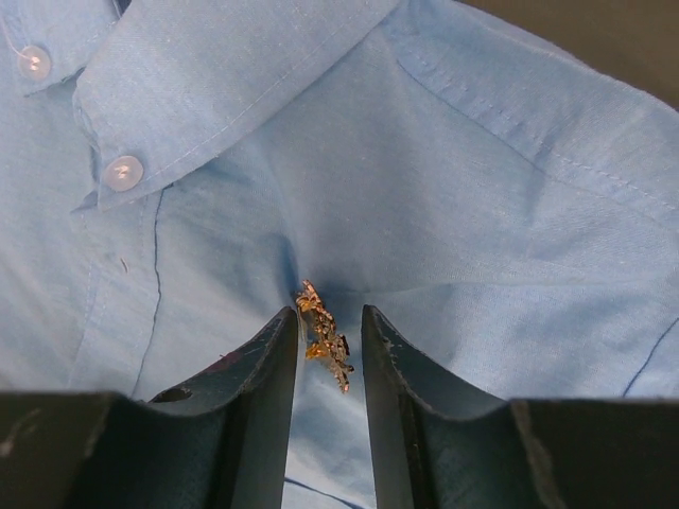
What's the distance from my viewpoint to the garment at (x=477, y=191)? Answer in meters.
0.120 m
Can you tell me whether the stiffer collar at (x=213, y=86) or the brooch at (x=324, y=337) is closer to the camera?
The stiffer collar
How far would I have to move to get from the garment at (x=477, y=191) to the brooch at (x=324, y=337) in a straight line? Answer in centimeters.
7.0 cm
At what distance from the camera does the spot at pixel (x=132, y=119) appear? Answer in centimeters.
12.1 cm
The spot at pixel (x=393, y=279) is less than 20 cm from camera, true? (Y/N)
Y
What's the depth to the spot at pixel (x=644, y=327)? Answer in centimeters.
12.7 cm
